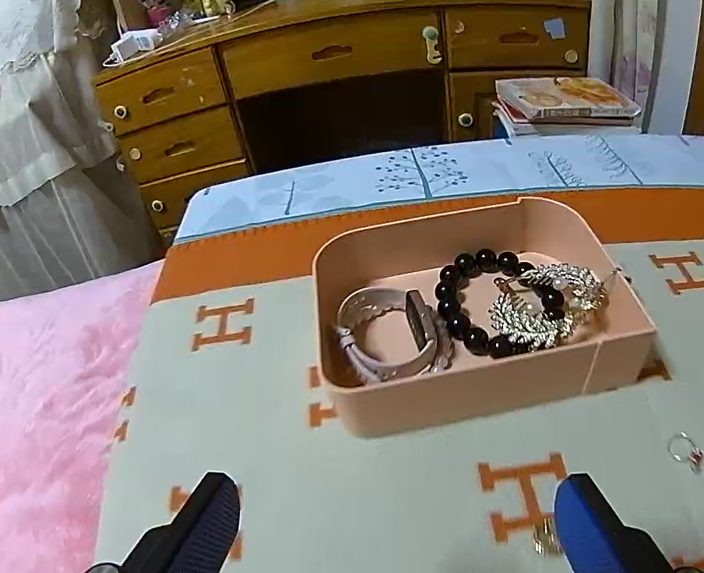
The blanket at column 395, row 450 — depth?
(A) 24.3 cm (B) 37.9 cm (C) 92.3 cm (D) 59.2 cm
(A)
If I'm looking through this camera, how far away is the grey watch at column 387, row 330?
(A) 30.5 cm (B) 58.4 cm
(A)
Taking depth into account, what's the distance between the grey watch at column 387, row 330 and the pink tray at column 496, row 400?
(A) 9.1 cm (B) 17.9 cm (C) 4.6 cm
(A)
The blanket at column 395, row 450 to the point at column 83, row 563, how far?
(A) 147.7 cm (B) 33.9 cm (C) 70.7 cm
(B)
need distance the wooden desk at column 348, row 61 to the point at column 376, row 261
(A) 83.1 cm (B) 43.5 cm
(A)
